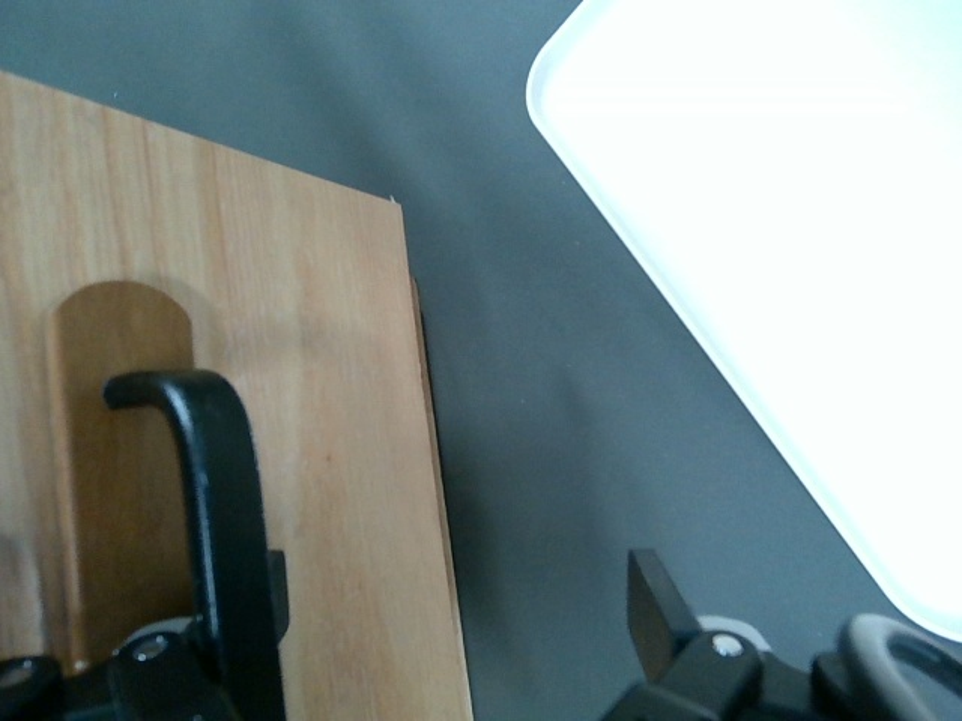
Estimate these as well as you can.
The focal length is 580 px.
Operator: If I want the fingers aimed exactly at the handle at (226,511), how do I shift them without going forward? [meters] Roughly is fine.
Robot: 0.04 m to the left and 0.03 m up, roughly.
